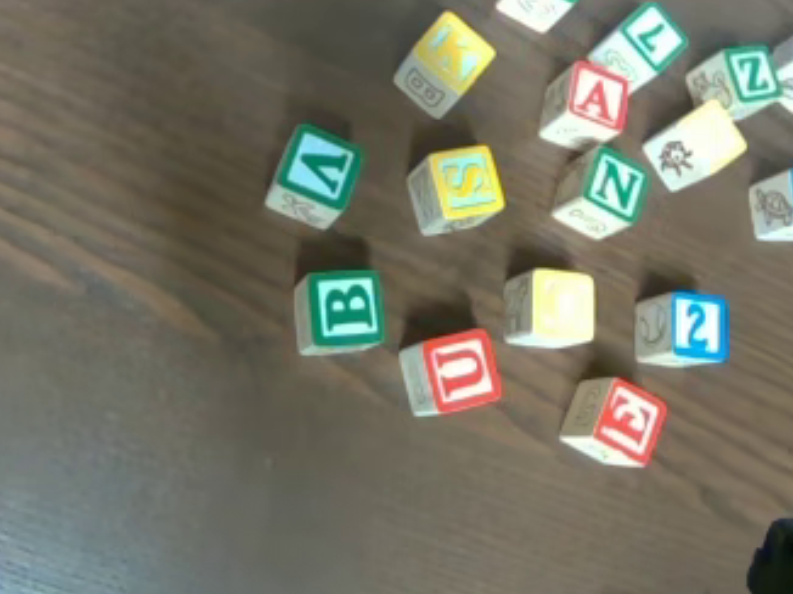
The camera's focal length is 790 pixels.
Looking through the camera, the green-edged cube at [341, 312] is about 31.8 cm away.
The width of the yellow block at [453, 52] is 2.9 cm.
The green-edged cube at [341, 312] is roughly 3.5 cm across.
